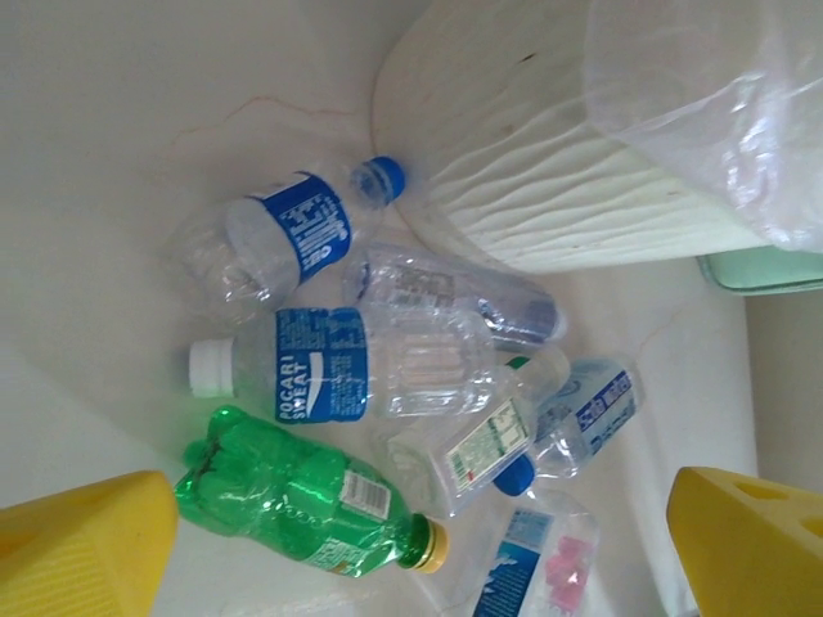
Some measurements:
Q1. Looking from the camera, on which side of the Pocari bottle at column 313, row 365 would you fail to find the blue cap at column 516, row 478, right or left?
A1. left

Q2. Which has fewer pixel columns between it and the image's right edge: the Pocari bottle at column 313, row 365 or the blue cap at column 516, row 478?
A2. the blue cap

